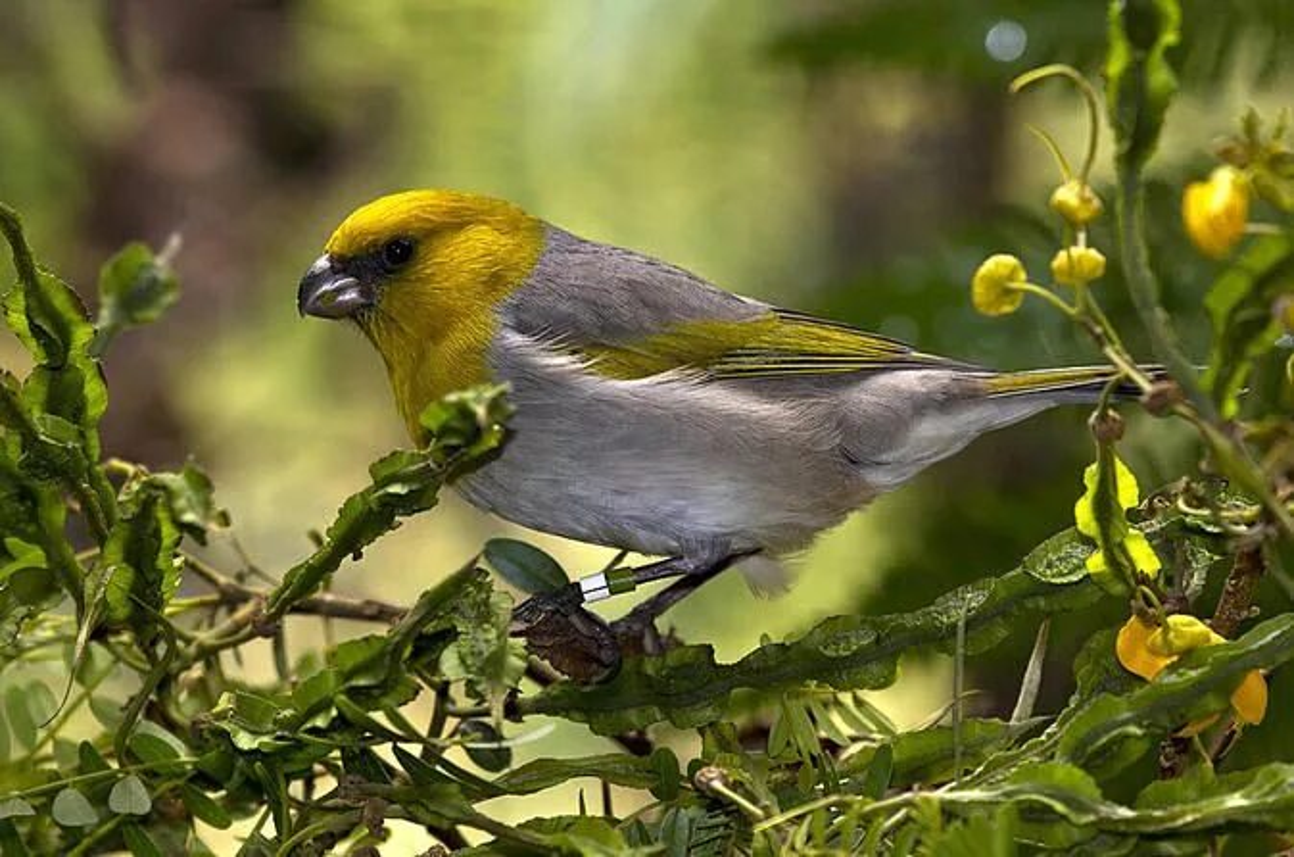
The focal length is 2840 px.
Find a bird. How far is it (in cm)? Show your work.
Position in the image: (649, 387)
Edge pixels: (298, 289), (1093, 398)
Span in pixels = √((1093 − 298)² + (398 − 289)²) = 802 px
Physical span ≈ 16.5 cm
Distance from the camera = focal length × physical span / span in pixels = 2840 × 16.5 / 802 = 58.4 cm
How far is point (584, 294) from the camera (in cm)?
59.6
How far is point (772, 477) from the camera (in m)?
0.567
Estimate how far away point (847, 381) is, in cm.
59.0
